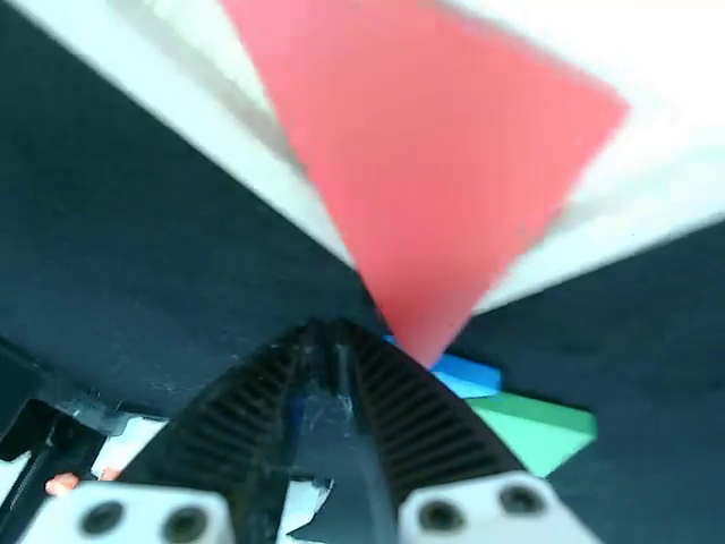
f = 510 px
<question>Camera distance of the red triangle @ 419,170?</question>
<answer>It's about 3.8 inches away.</answer>
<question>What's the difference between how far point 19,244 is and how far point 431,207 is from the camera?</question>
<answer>1.6 inches farther.</answer>
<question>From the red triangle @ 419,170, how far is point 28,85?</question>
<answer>Estimated: 3.1 inches.</answer>
